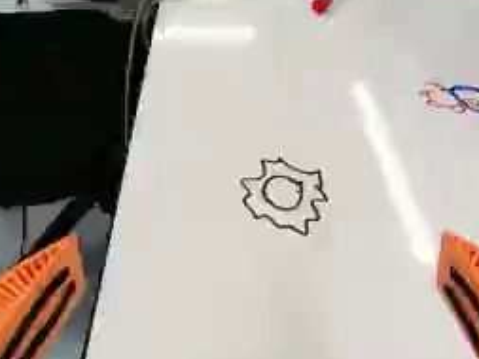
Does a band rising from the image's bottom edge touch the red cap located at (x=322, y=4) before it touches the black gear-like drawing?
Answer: no
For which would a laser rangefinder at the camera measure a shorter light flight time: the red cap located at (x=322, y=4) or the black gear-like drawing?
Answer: the black gear-like drawing
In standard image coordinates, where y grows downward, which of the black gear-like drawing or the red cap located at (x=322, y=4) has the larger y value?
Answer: the black gear-like drawing
